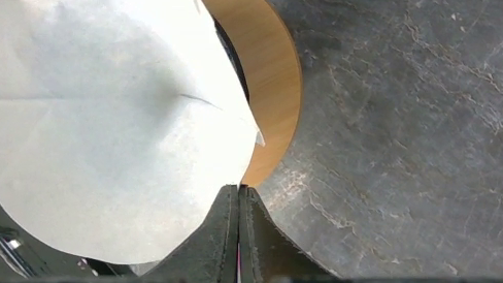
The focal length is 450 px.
The off-center distance of the paper located at (99, 93) from the gripper centerline is 56 mm left.
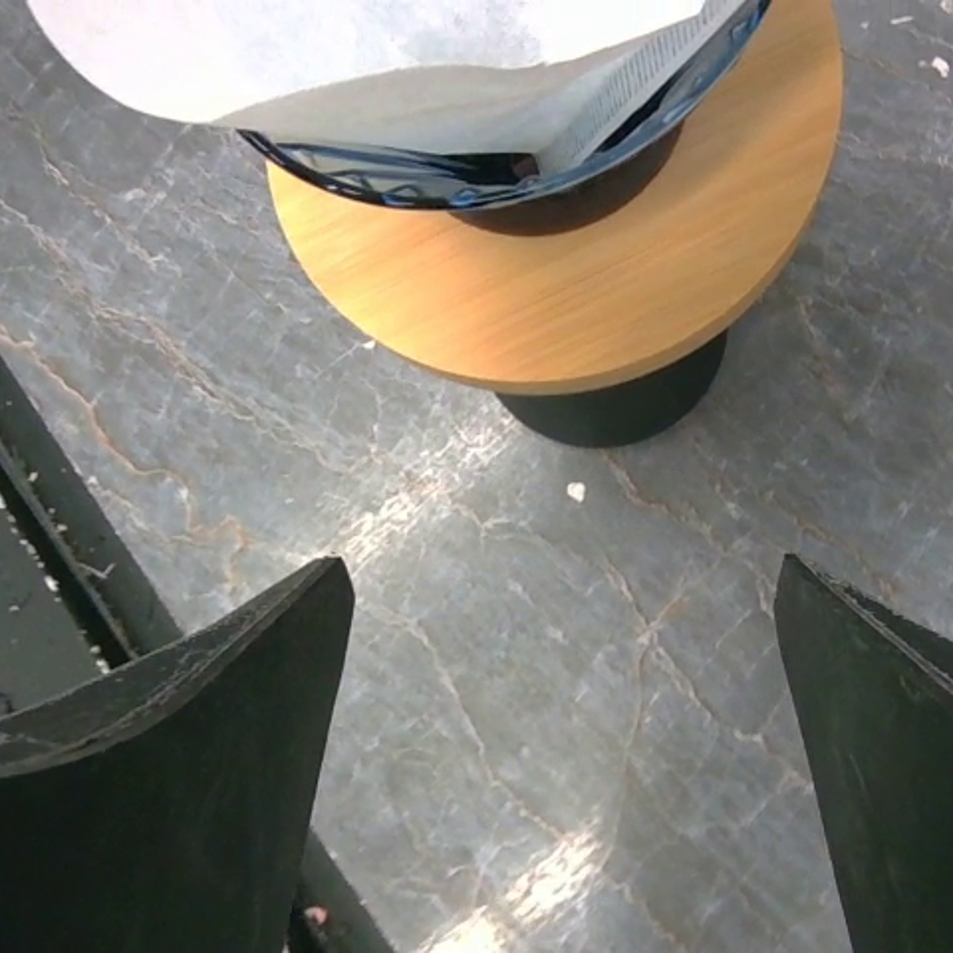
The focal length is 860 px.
The off-center distance of the paper located at (449, 78) from the gripper centerline is 11 mm left.
